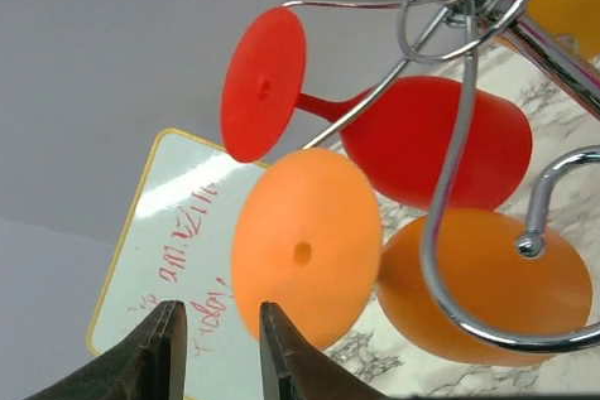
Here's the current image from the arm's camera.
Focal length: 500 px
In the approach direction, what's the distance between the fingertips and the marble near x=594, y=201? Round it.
22 cm
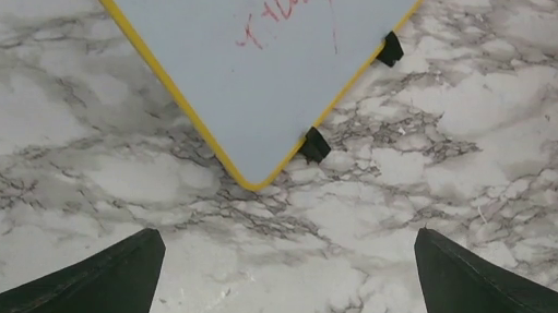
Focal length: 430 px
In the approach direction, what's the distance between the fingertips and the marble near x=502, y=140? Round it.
26 cm
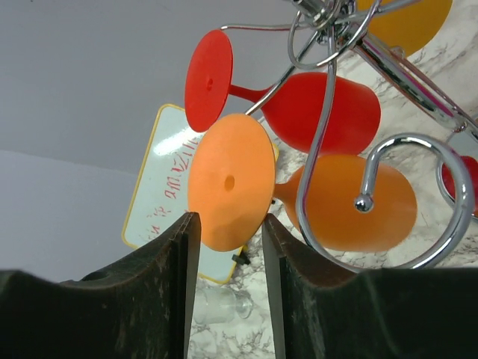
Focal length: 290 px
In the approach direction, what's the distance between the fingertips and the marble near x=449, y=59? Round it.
31 cm
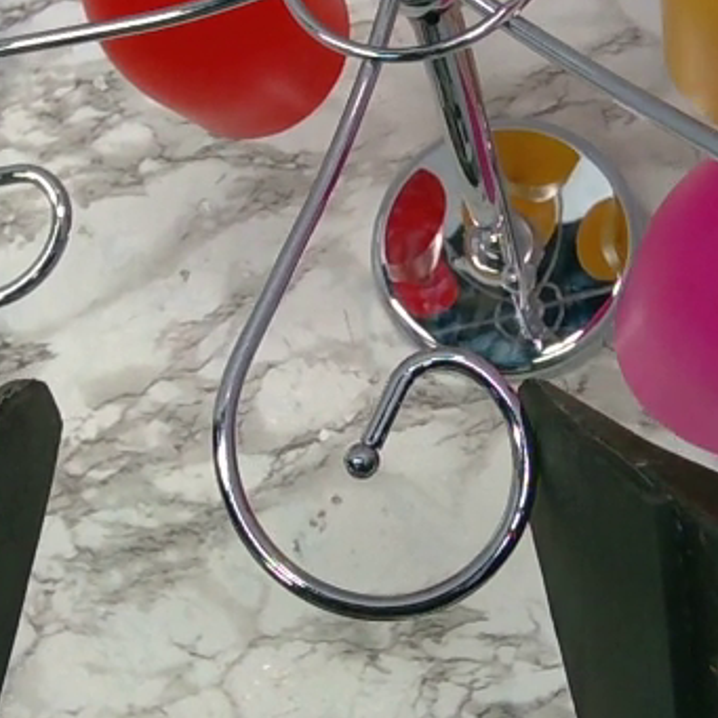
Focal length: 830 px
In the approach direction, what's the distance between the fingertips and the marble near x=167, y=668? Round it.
6 cm
